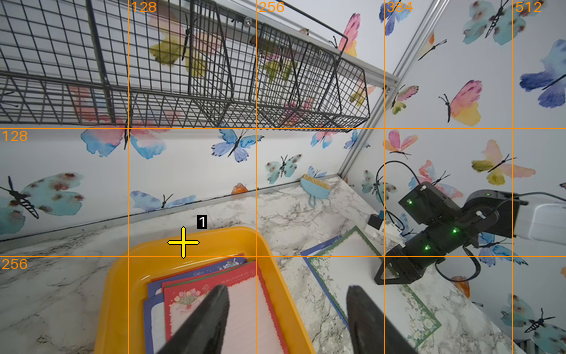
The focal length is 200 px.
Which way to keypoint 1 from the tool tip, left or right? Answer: left
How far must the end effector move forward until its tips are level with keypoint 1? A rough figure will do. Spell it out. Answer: twenty-one centimetres
